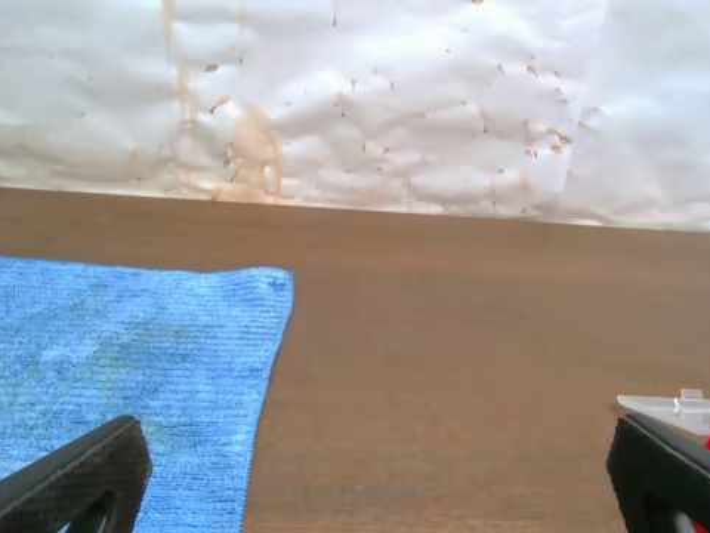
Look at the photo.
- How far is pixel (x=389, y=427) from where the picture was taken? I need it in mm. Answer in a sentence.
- It's about 318mm away.
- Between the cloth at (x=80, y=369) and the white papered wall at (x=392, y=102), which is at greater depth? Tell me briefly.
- Looks like the white papered wall.
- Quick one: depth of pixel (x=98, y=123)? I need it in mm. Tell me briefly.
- Roughly 585mm.
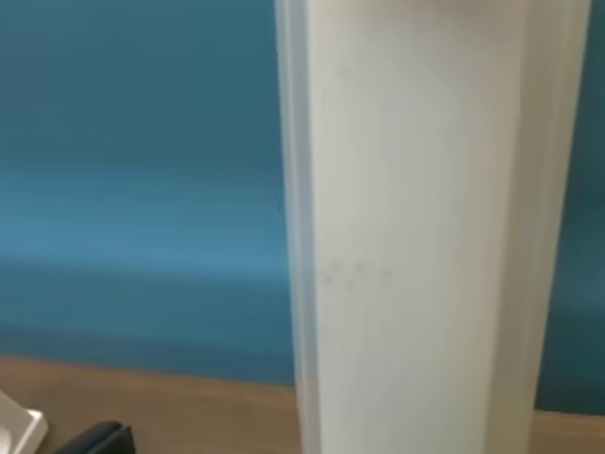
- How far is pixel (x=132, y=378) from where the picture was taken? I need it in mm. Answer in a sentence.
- It's about 380mm away.
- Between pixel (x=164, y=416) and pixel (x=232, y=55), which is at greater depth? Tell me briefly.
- Looks like pixel (x=164, y=416).
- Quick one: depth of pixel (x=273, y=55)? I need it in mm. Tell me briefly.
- Roughly 82mm.
